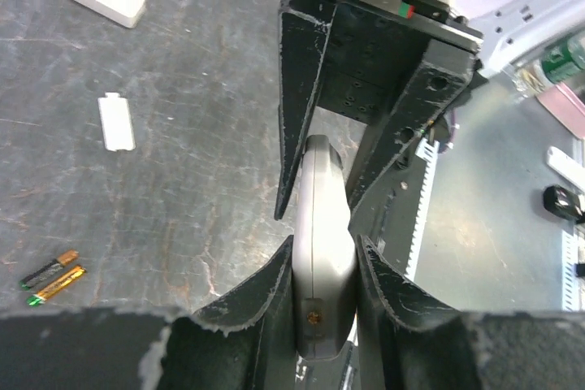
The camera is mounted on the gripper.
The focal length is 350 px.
Can you tell me the distance from the gripper's fingers to the small white battery cover near (114,113)? (in mm) Roughly is fine. Answer in JSON. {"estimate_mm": 312}
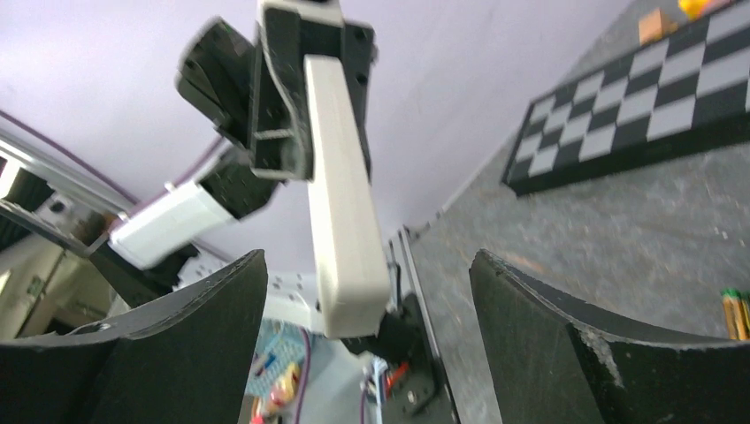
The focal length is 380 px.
Can you tell me the distance from the gripper's fingers to the black-and-white checkerboard near (670,88)? (in mm) Roughly is fine. Answer in JSON. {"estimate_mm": 387}
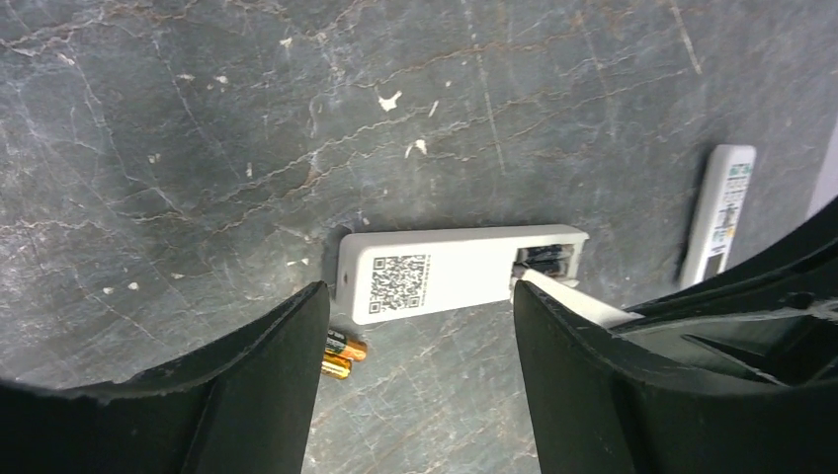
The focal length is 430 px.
Can you tell me the distance from the gripper's fingers to the remote near (725,180)? (in mm) Roughly is fine. Answer in JSON. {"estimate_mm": 307}
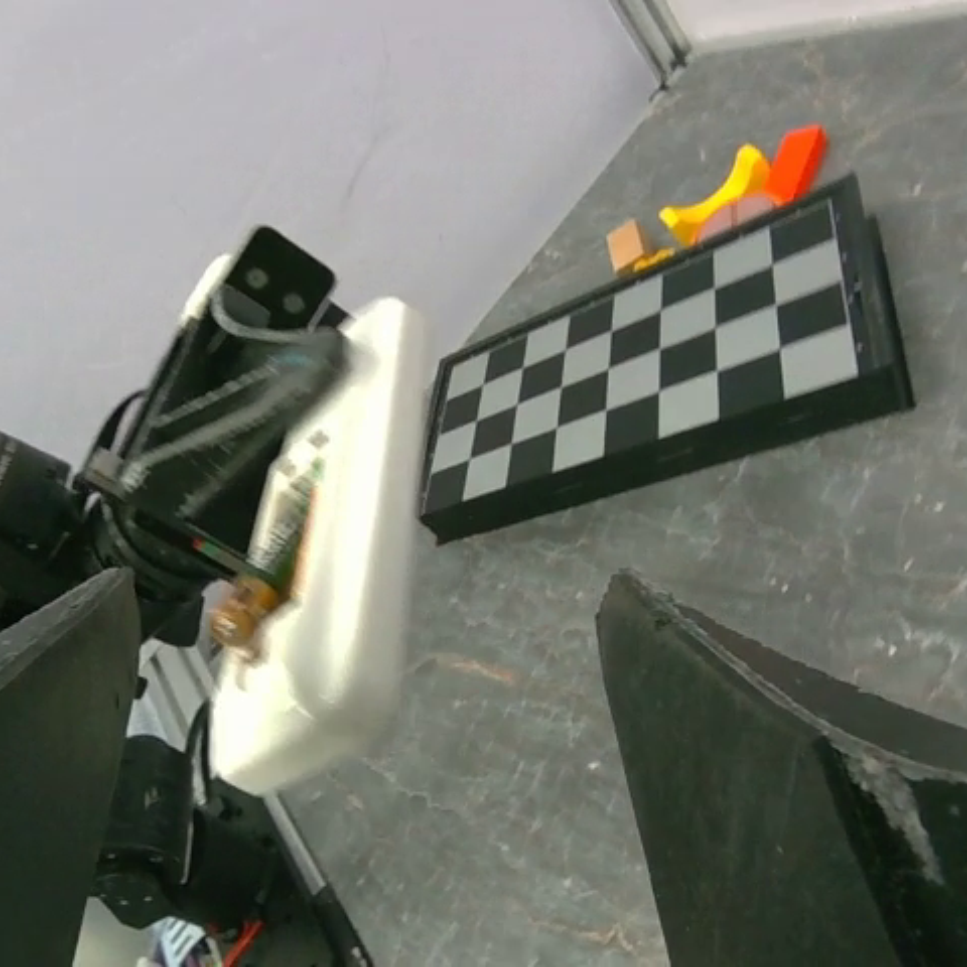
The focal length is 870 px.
Can you tell me the distance from the gripper's fingers to the folding checkerboard near (730,353)? (in mm) Roughly is fine. Answer in JSON. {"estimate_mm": 410}
